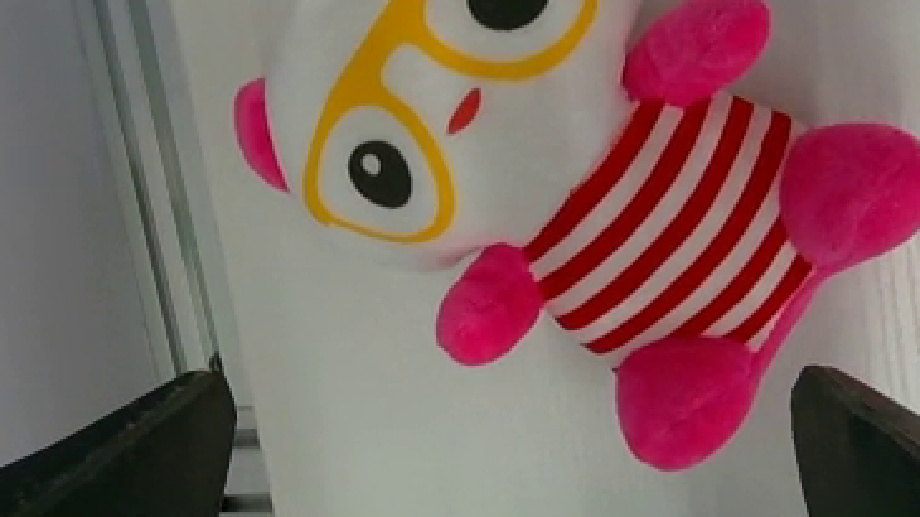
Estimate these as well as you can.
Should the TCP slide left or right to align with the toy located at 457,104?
left

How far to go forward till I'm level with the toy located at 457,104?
11.7 cm

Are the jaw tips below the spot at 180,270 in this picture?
yes

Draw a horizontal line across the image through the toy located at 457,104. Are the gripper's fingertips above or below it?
below

